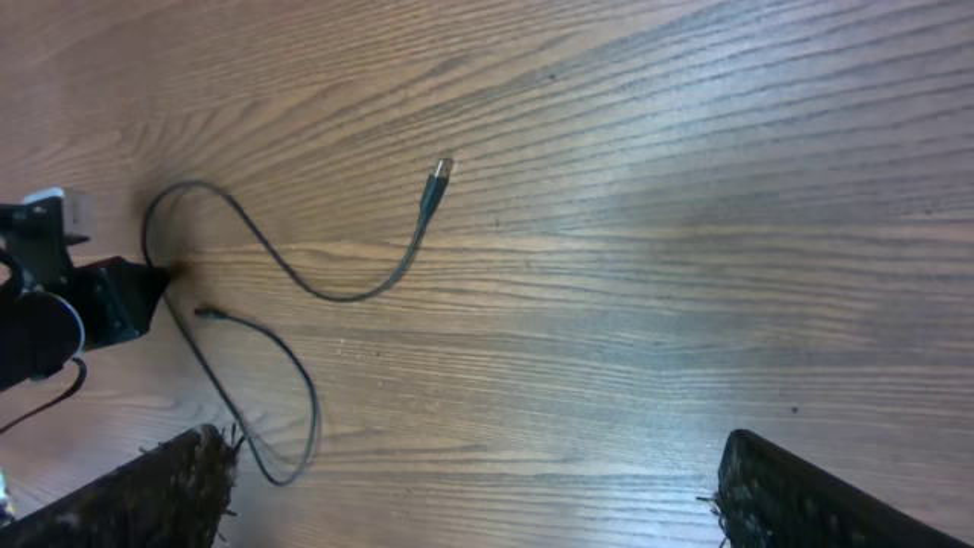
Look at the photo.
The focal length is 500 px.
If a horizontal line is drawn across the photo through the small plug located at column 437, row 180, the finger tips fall below it.
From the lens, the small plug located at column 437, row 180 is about 35.1 cm away.
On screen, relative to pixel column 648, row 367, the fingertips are lower.
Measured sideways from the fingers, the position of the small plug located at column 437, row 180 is 3.4 cm to the left.
